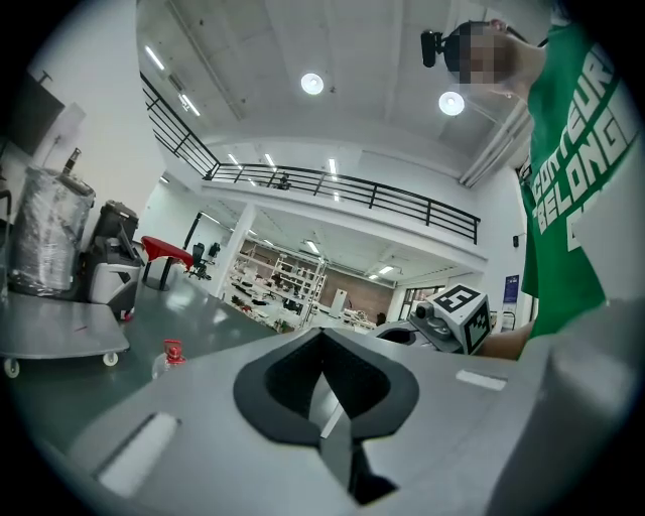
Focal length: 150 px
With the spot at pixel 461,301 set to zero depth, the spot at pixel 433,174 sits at 3.21m.
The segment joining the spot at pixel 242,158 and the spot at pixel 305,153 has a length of 3.99m.
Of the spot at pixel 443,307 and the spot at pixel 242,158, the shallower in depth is the spot at pixel 443,307.
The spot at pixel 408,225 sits 2.67m from the camera.
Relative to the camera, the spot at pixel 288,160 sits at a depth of 6.37m.
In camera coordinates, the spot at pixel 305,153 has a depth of 5.74m.
